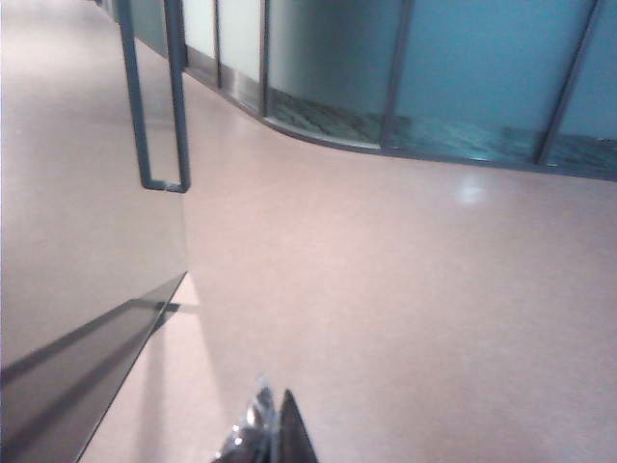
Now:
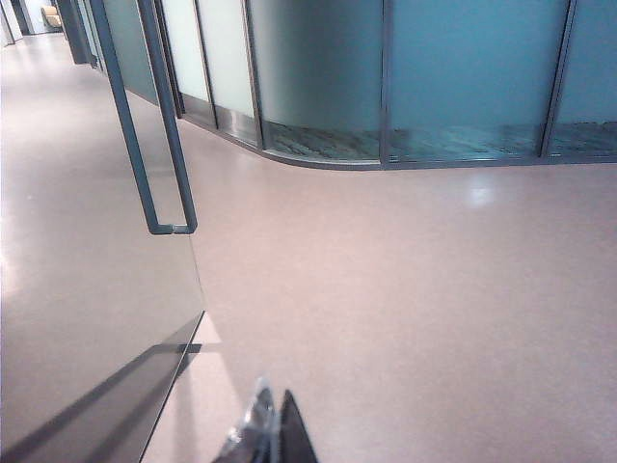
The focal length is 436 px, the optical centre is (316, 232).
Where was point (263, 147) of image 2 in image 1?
[264, 114]
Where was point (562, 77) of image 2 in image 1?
[571, 88]
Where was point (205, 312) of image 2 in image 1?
[187, 273]
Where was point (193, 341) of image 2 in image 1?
[172, 300]
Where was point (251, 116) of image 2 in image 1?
[255, 80]
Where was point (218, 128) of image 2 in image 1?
[220, 88]
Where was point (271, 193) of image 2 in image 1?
[266, 162]
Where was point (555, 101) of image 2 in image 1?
[560, 111]
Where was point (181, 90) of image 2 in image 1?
[187, 42]
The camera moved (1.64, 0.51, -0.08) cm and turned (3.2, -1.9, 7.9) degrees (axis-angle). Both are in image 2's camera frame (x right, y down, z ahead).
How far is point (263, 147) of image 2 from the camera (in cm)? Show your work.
In image 1: (264, 114)
Lens distortion: small
Without the rotation = (264, 114) rotated by (-3.2, 1.9, -7.9) degrees = (265, 147)
Disparity in x = 265 − 263 = 2 px, too small to triangulate
Depth ≈ 304.6 cm
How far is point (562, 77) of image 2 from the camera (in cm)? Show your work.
In image 1: (571, 88)
Lens distortion: small
Without the rotation = (571, 88) rotated by (-3.2, 1.9, -7.9) degrees = (565, 78)
Disparity in x = 565 − 562 = 3 px, too small to triangulate
Depth ≈ 242.5 cm
